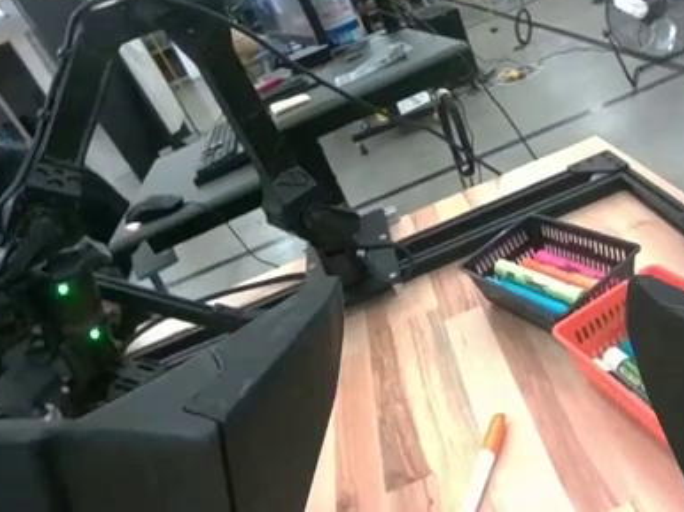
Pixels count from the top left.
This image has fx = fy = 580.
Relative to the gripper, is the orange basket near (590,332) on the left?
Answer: Nope
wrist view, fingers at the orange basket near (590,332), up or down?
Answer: down
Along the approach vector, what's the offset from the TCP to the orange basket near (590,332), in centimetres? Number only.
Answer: 31.4
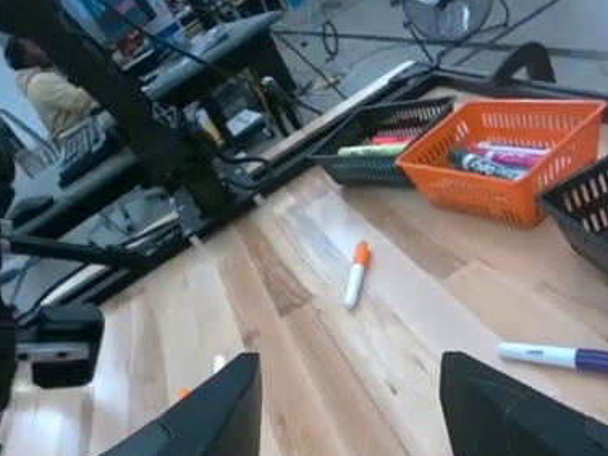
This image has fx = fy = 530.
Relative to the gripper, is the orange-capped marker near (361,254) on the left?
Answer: Nope
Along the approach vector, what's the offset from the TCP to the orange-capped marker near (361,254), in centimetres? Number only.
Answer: 38.4
